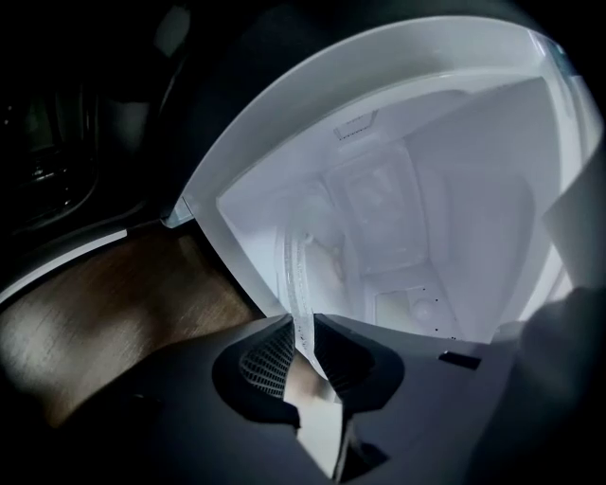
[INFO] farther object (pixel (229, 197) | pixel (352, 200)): pixel (352, 200)
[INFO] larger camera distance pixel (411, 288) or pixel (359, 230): pixel (359, 230)
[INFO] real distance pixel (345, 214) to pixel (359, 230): 5 cm
